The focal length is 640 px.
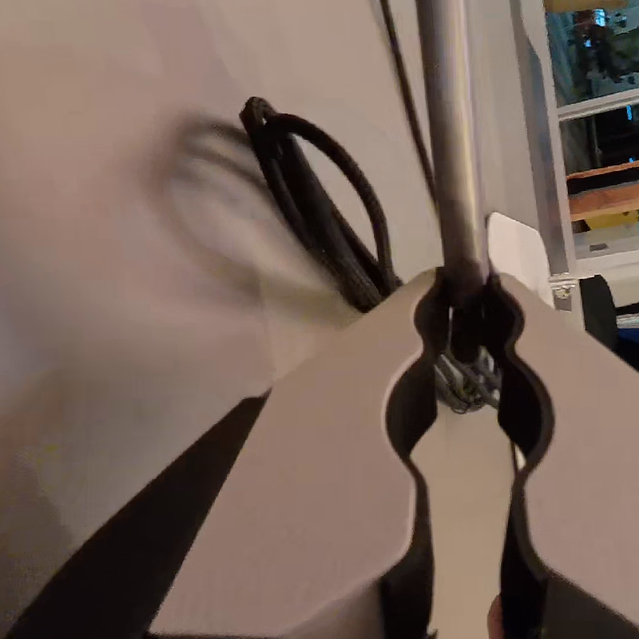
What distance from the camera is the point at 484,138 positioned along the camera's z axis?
395 mm

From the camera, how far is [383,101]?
26.7cm

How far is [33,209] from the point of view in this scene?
0.422 ft

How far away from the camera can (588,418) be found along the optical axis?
84mm

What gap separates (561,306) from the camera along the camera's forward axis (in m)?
0.59

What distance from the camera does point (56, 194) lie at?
0.13 metres
